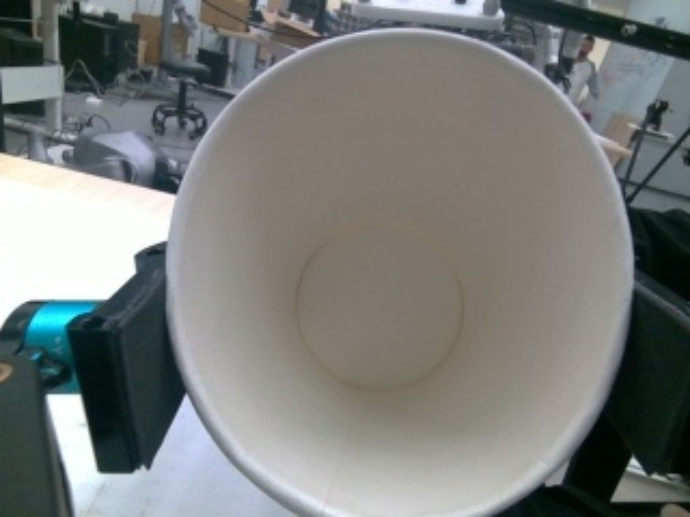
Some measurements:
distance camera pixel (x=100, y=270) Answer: That's 375 mm.
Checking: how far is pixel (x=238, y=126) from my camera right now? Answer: I'd say 84 mm.
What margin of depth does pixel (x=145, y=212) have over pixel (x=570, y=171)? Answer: 412 mm behind.
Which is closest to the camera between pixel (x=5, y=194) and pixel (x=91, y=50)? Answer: It's pixel (x=5, y=194).
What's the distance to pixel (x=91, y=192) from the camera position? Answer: Close to 510 mm.
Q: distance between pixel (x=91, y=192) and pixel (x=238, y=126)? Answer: Around 502 mm, point to point.
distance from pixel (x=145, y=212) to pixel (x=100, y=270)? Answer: About 135 mm, straight-line.
